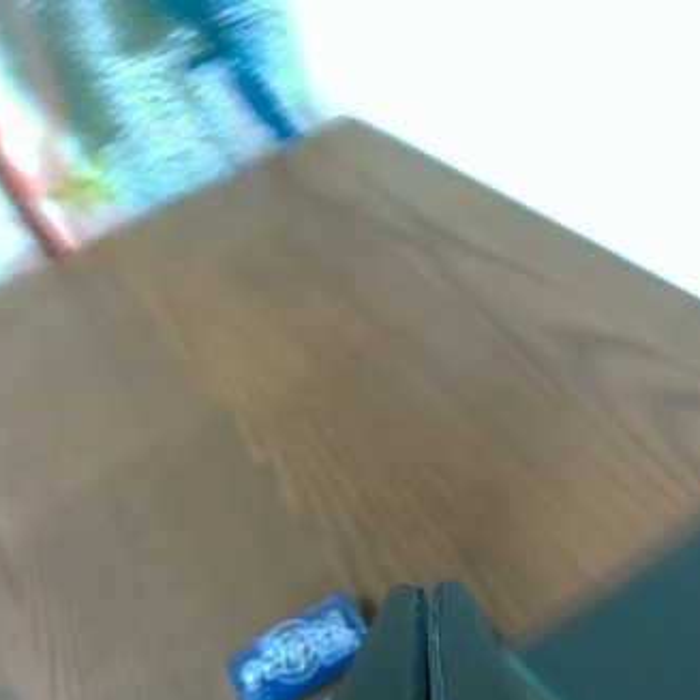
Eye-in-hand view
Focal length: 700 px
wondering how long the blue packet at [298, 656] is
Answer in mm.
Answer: 77
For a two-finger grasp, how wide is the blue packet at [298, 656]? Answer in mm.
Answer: 42
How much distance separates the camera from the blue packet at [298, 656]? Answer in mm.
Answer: 381
